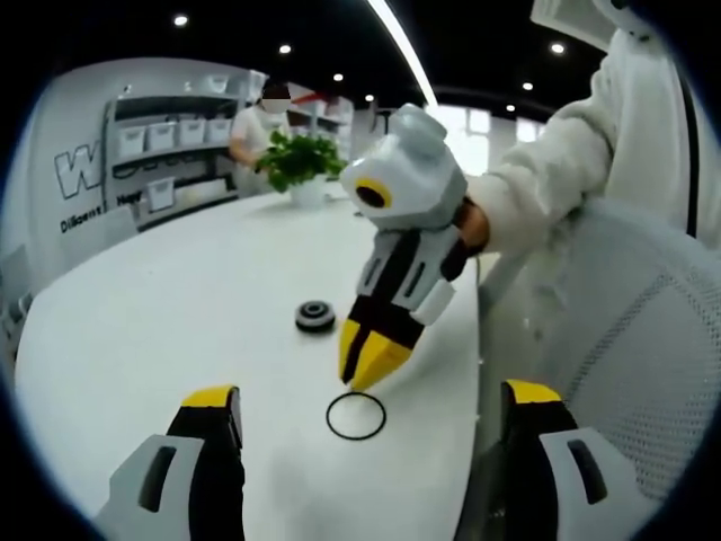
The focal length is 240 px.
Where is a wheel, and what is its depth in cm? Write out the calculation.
Location: (316, 317)
Edge pixels: (295, 316), (335, 316)
Apparent span = 335 - 295 = 40 px
Actual span ≈ 4.1 cm
Depth = focal length * actual span / apparent span = 240 * 4.1 / 40 = 24.6 cm
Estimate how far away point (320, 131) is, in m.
3.439
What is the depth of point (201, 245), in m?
0.490
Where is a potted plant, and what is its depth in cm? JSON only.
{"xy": [300, 163], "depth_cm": 76.3}
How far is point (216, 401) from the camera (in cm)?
7.6
